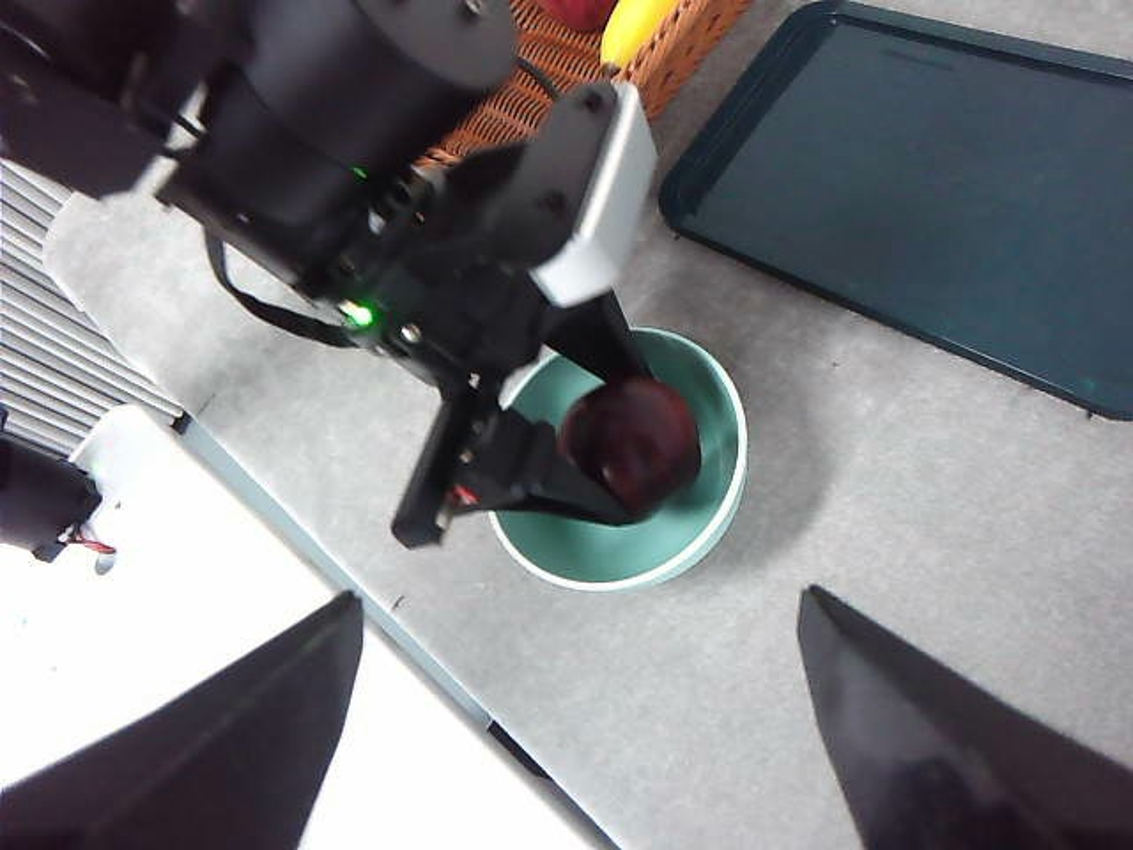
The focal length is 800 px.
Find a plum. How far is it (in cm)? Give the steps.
Position in the image: (631, 434)
Endpoints: (589, 393), (686, 484)
Span in the image = sqrt((686 - 589)^2 + (484 - 393)^2) = 133 px
True span ≈ 5.4 cm
Distance = focal length * true span / span in the image = 800 * 5.4 / 133 = 32.5 cm
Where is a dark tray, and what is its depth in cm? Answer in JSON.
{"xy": [930, 172], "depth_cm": 39.0}
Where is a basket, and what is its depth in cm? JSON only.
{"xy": [508, 115], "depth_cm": 51.9}
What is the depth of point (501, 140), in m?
0.512
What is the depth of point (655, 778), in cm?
33.5
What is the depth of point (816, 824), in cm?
30.6
